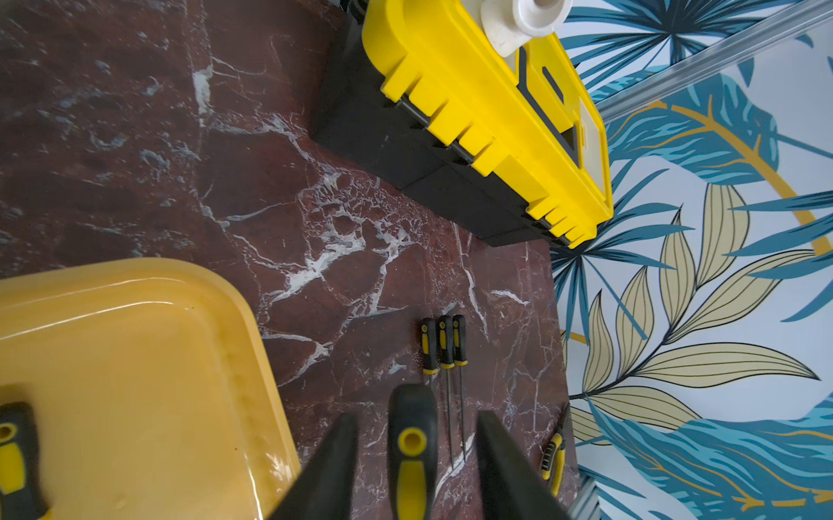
Input: how far to the yellow lid seen at (x=134, y=362) from the fingertips
No need to be exact.
Output: 20 cm
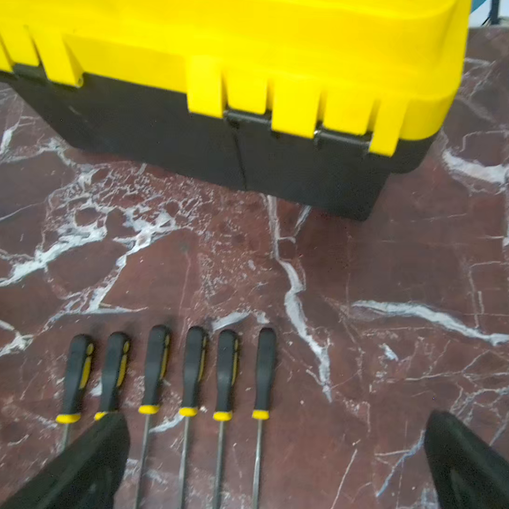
Input: how far to the yellow lid seen at (x=340, y=50) from the fingertips
No need to be exact.
Output: 15 cm
